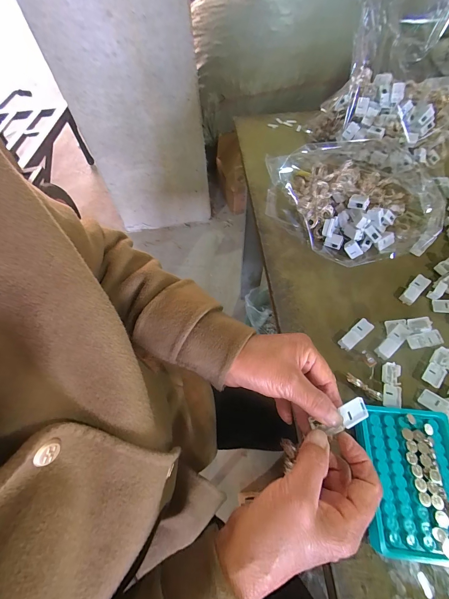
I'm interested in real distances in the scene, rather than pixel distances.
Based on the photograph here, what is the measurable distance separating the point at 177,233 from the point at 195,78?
673 millimetres

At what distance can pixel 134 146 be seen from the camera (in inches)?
39.73

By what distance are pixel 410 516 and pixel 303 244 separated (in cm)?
35.0

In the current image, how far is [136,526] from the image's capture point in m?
0.19

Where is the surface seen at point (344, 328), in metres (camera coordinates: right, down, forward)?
(0.167, 0.040, 0.372)

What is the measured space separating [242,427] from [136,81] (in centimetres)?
100.6

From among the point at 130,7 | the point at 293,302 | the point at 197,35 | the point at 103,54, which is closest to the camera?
the point at 293,302

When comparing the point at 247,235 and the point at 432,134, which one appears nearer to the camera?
the point at 432,134

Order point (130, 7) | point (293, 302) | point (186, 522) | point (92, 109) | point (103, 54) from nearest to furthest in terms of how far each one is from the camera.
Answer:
1. point (186, 522)
2. point (293, 302)
3. point (130, 7)
4. point (103, 54)
5. point (92, 109)

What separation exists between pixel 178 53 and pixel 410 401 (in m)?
1.01

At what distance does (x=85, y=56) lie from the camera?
2.459ft

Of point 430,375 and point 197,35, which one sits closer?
point 430,375

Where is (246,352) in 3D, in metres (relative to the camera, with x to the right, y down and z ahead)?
(0.020, 0.048, 0.243)

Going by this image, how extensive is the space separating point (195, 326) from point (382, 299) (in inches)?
11.65

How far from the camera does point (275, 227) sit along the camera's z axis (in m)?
0.46

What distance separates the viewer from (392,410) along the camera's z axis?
30.2 cm

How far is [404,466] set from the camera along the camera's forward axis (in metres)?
0.28

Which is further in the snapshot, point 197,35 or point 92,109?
point 197,35

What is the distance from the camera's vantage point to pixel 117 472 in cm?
19.1

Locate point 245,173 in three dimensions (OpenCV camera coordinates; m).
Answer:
(0.043, -0.253, 0.536)

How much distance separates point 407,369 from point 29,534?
1.312ft

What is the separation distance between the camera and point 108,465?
19.1 cm

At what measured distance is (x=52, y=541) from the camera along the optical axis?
0.15 metres
